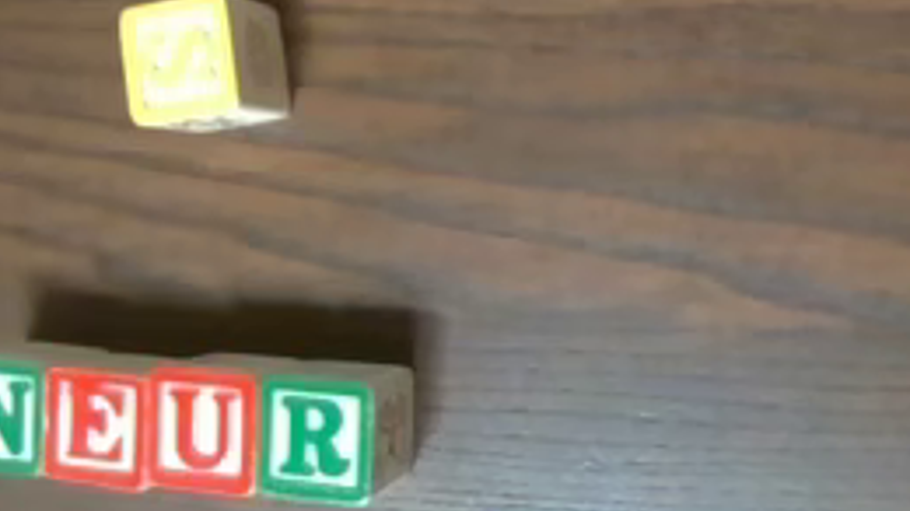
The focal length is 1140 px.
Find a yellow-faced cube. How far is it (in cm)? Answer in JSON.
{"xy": [208, 64], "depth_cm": 28.3}
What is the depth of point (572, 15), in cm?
29.2
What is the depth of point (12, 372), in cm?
29.6
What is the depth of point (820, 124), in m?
0.280
